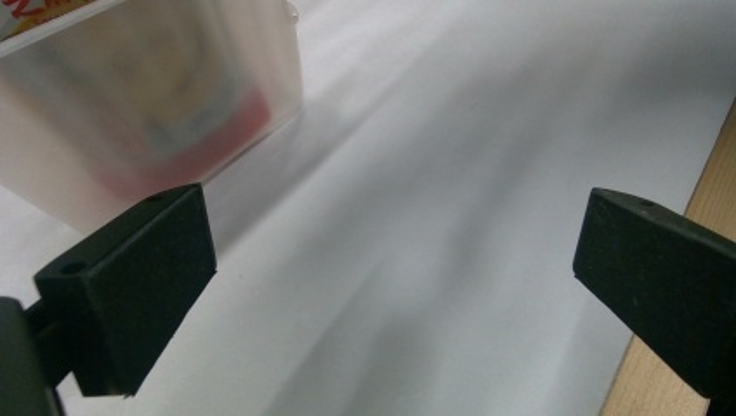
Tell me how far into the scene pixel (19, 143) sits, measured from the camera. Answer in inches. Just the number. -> 4.6
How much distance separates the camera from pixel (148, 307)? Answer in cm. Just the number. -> 6.7
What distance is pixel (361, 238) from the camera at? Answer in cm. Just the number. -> 16.5
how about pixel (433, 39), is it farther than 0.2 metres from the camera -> yes
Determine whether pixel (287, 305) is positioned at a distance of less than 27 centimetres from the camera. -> yes
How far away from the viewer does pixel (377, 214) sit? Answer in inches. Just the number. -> 6.8
